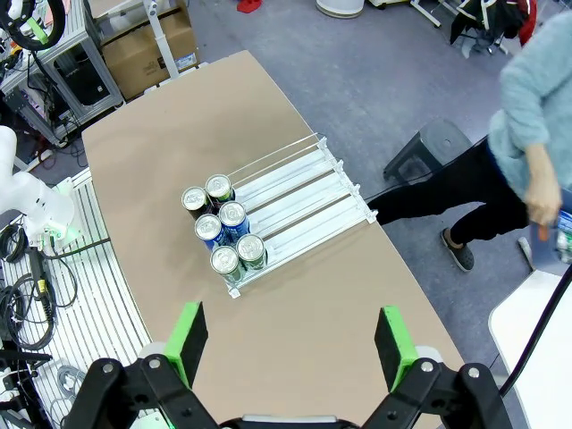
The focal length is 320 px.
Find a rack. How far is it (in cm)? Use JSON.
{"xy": [302, 203], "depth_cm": 76.1}
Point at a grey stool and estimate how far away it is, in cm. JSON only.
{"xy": [440, 142], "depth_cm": 139.4}
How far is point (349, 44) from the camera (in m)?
2.130
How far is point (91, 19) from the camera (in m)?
1.634
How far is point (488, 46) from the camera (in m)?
2.094
